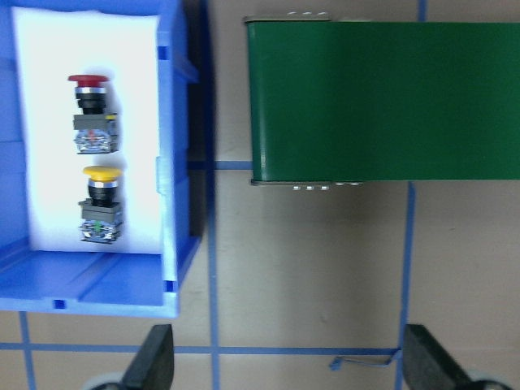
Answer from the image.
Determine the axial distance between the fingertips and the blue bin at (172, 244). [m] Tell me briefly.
About 0.170 m along the axis.

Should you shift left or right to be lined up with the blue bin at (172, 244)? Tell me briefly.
From what I can see, left.

